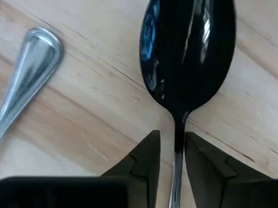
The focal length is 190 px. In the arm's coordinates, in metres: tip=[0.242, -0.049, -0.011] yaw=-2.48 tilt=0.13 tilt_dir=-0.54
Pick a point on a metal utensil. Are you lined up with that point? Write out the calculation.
Metal utensil: at (11, 111)
Spot straight below the gripper: (173, 136)
Gap right in the image ~ -0.096 m
Gap up in the image ~ 0.014 m
Image right, in the arm's axes = (cos(yaw), sin(yaw)) = (cos(-2.48), sin(-2.48)) = (-0.789, -0.614)
Image up, in the arm's axes = (-sin(yaw), cos(yaw)) = (0.614, -0.789)
Move = gap right * image right + gap up * image up = -0.096 * (-0.789, -0.614) + 0.014 * (0.614, -0.789) = (0.084, 0.048) m
New position = tip + move = (0.242, -0.049) + (0.084, 0.048) = (0.326, -0.001) m
Distance to move = sqrt(0.084**2 + 0.048**2) = 0.097 m
Lined up (within 0.02 m)? 0.097 >= 0.02, so no
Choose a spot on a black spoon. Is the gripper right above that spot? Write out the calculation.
Black spoon: at (187, 47)
Spot straight below the gripper: (173, 136)
Gap right in the image ~ 0.005 m
Gap up in the image ~ 0.050 m
Image right, in the arm's axes = (cos(yaw), sin(yaw)) = (cos(-2.48), sin(-2.48)) = (-0.789, -0.614)
Image up, in the arm's axes = (-sin(yaw), cos(yaw)) = (0.614, -0.789)
Move = gap right * image right + gap up * image up = 0.005 * (-0.789, -0.614) + 0.050 * (0.614, -0.789) = (0.027, -0.043) m
New position = tip + move = (0.242, -0.049) + (0.027, -0.043) = (0.269, -0.092) m
Distance to move = sqrt(0.027**2 + (-0.043)**2) = 0.051 m
Lined up (within 0.02 m)? 0.051 >= 0.02, so no
